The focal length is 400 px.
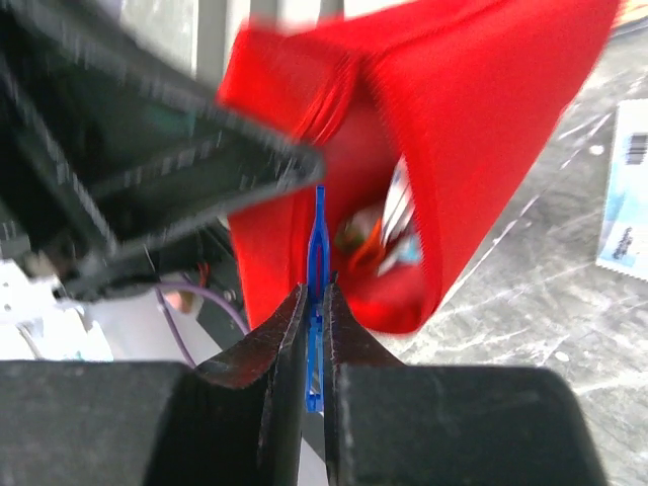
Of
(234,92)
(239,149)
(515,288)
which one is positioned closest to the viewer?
(234,92)

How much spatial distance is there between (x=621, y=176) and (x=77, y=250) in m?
0.287

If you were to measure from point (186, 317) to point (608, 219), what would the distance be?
1.470 feet

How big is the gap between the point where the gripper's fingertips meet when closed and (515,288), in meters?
0.197

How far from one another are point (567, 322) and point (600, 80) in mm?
158

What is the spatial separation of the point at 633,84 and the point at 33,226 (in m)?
0.306

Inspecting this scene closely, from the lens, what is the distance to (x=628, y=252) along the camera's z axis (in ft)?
0.798

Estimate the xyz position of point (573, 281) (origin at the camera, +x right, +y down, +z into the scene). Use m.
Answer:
(0.164, 0.028, 0.267)

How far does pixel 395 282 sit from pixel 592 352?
0.182m

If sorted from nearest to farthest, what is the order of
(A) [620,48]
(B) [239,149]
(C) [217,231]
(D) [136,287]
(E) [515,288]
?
(B) [239,149]
(A) [620,48]
(E) [515,288]
(D) [136,287]
(C) [217,231]

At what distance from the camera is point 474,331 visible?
1.015ft

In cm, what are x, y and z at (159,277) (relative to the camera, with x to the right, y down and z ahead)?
(-17.8, 3.8, 41.1)

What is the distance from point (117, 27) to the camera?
134 mm

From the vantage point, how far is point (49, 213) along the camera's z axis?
0.129 m

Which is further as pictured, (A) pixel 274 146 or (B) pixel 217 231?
(B) pixel 217 231

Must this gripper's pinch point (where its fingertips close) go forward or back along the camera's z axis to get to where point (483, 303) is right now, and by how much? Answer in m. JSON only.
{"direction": "forward", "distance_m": 0.152}

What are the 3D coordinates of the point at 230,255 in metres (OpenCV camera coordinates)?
(-0.110, 0.016, 0.433)

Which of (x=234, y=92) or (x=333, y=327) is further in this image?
(x=234, y=92)

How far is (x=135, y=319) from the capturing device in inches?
22.15

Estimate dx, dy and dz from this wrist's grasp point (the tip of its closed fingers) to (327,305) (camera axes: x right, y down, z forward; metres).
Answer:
(0.004, 0.000, -0.033)

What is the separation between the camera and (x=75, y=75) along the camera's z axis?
0.121 metres

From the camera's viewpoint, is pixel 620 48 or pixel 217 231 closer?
pixel 620 48

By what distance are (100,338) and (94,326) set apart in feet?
0.073

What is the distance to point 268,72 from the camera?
10.9 centimetres

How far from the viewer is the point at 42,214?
0.415 feet

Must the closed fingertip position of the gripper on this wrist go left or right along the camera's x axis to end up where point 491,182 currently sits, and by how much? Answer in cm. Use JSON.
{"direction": "right", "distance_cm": 5.7}

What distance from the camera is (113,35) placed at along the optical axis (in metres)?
0.126
